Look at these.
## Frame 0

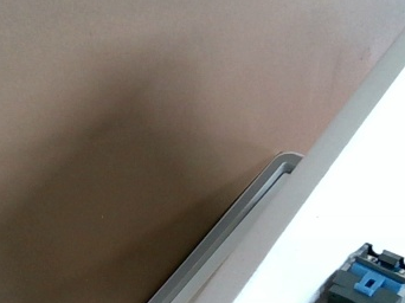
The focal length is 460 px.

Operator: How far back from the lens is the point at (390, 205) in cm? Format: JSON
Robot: {"value_cm": 26.7}
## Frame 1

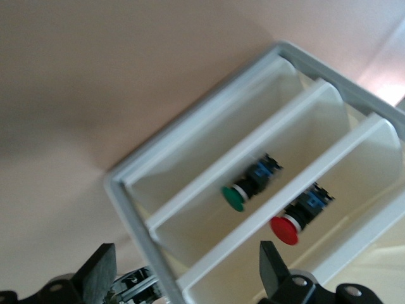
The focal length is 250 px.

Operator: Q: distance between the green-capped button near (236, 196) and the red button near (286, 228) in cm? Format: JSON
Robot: {"value_cm": 6.9}
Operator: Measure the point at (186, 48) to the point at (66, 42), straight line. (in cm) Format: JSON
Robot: {"value_cm": 10.7}
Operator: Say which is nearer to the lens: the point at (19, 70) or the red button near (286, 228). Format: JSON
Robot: {"value": "point at (19, 70)"}
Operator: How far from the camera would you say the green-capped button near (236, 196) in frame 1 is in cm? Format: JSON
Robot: {"value_cm": 30.3}
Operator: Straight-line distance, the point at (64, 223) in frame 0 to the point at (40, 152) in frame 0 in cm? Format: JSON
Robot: {"value_cm": 5.3}
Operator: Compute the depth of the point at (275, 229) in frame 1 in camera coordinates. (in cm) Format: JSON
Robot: {"value_cm": 28.3}
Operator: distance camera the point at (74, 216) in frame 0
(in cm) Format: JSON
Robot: {"value_cm": 28.8}
